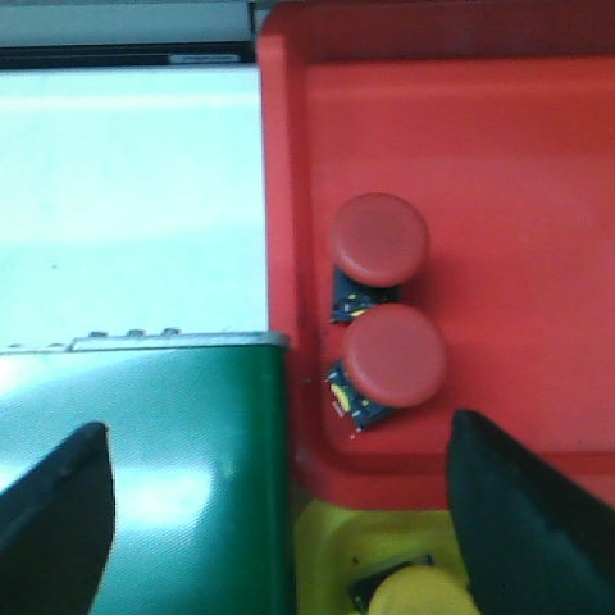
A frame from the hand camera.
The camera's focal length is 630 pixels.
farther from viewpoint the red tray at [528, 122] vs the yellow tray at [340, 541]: the red tray
